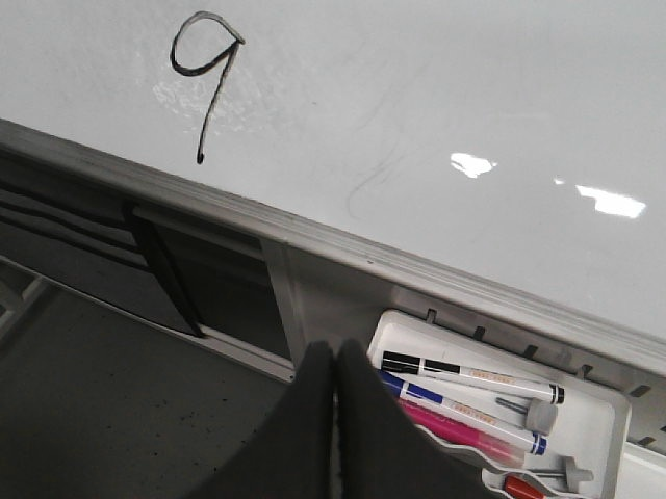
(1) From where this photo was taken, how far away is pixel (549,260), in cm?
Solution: about 27.3 cm
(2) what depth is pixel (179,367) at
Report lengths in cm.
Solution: about 116.5 cm
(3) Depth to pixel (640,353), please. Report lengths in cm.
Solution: about 26.3 cm
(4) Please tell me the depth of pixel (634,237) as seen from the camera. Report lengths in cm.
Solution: about 25.7 cm
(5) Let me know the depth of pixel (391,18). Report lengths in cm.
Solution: about 27.6 cm
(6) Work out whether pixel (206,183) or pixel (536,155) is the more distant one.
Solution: pixel (206,183)
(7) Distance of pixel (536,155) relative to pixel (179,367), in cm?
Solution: about 106.6 cm
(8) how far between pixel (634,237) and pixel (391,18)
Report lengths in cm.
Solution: about 16.9 cm
